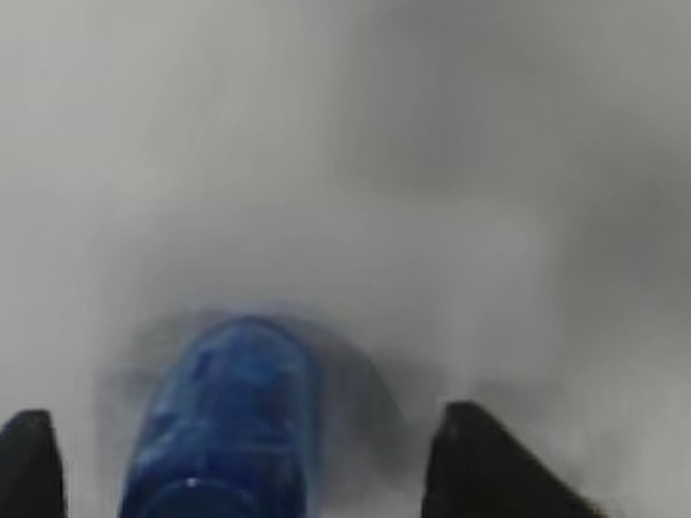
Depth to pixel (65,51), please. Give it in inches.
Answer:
Depth: 4.5 inches.
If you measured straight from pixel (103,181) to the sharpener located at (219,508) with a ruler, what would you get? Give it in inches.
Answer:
~1.8 inches
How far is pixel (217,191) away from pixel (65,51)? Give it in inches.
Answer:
Roughly 1.0 inches in a straight line.
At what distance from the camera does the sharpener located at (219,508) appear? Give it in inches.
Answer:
I'd estimate 3.7 inches.
